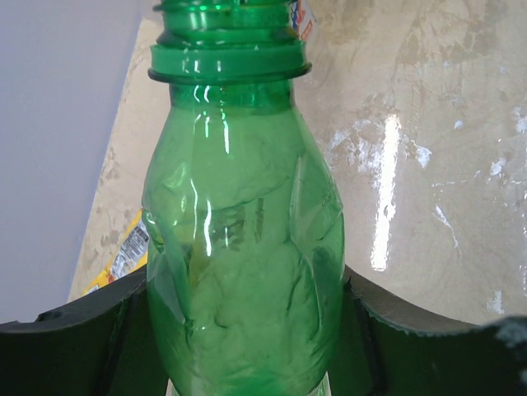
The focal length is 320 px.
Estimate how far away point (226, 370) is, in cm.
7.2
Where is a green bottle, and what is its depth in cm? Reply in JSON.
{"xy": [242, 214], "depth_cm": 7.1}
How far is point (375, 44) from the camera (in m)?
0.411
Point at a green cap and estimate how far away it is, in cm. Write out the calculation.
Position in the image: (215, 41)
Edge pixels: (157, 42), (301, 42)
Size in the image = 301 − 157 = 144 px
True size ≈ 3.0 cm
Depth = focal length × true size ÷ size in the image = 320 × 3.0 ÷ 144 = 6.7 cm
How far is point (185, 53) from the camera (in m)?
0.066
